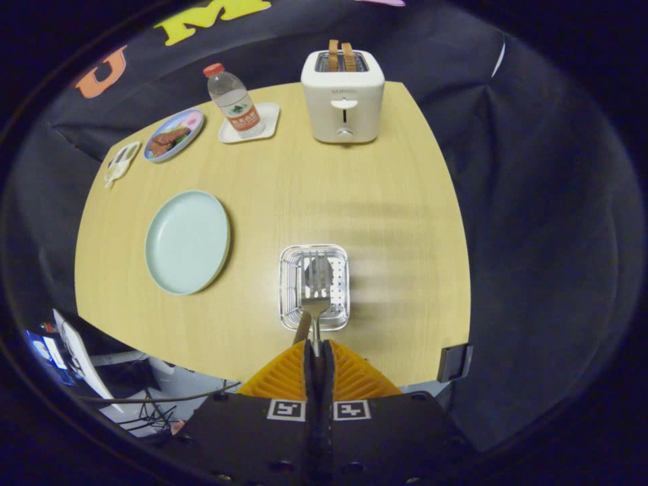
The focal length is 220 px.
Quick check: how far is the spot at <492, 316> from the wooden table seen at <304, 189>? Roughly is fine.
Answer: Between the spot at <492, 316> and the wooden table seen at <304, 189>, the distance is 506 mm.
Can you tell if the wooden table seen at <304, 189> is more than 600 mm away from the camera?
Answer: no
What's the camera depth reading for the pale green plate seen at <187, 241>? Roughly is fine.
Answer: The camera sees the pale green plate seen at <187, 241> at a depth of 348 mm.
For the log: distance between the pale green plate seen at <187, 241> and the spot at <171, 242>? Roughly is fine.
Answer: The Euclidean distance from the pale green plate seen at <187, 241> to the spot at <171, 242> measures 44 mm.
